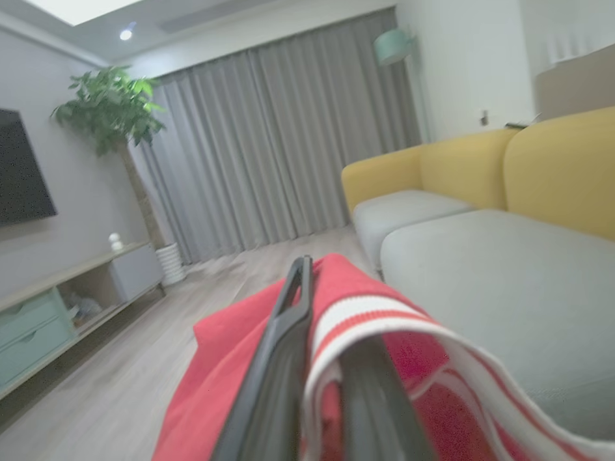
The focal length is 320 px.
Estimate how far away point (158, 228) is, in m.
2.987
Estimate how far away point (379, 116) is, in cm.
335.9
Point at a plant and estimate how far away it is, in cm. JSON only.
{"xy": [109, 110], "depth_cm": 251.2}
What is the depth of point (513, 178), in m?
1.336
